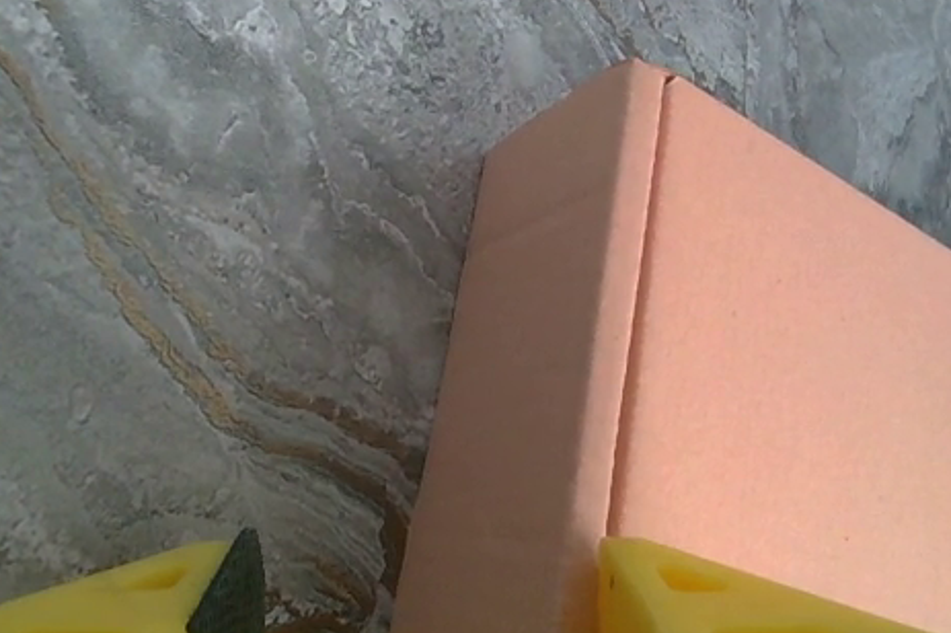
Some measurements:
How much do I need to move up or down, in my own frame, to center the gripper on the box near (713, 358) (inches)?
0.6 up

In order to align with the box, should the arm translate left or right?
right

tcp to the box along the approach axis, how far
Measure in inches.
1.0

